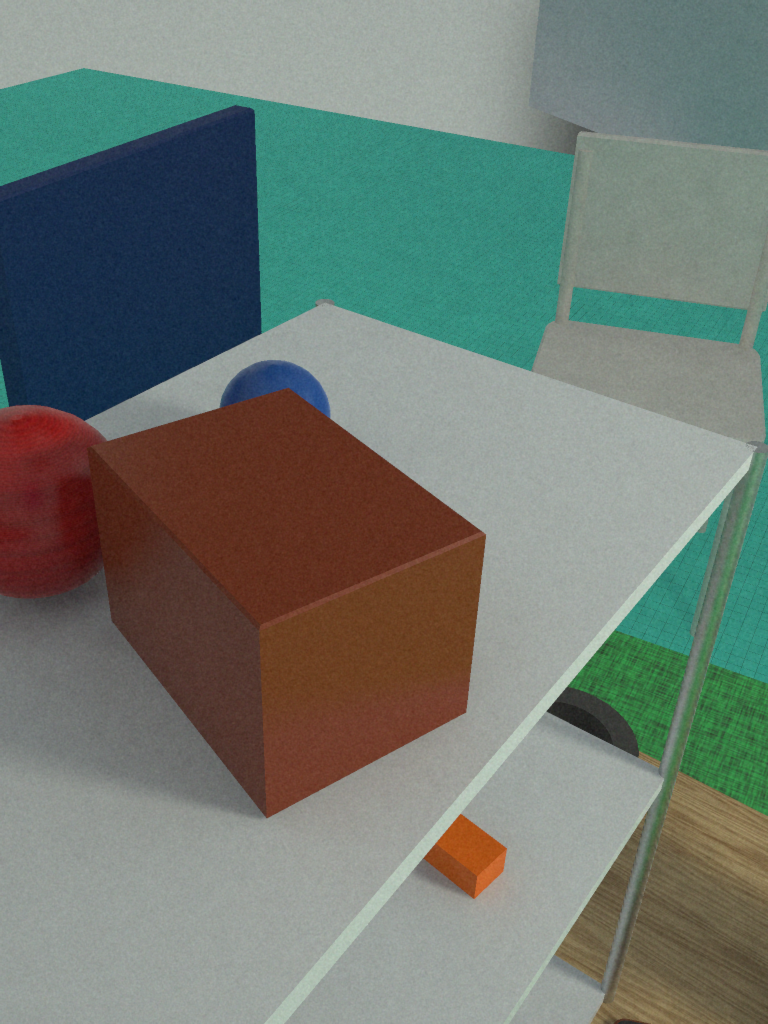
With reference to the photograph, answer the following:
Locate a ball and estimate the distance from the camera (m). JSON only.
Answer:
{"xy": [46, 502], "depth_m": 0.285}

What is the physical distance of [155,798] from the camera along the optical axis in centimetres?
25.8

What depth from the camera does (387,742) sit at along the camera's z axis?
0.268 meters

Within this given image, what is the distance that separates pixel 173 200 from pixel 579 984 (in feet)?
4.536

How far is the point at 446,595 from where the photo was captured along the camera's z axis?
253 mm

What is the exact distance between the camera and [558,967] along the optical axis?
629 mm

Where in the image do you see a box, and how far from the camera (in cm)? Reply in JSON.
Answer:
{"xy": [287, 589], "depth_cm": 23.0}

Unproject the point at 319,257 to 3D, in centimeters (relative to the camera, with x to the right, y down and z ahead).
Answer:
(-23.0, -90.6, 375.1)

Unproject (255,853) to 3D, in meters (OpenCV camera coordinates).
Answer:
(-0.030, 0.080, 0.245)

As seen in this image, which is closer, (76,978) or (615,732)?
(76,978)

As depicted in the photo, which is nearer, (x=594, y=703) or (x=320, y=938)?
(x=320, y=938)

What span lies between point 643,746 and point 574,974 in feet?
0.684

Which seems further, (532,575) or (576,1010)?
(576,1010)

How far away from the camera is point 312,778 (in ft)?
0.841

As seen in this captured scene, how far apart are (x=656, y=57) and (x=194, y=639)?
520.8 cm

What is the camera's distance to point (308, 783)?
0.841ft

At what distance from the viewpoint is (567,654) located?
0.306m

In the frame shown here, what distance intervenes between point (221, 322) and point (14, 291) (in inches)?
20.07

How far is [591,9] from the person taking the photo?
201.19 inches
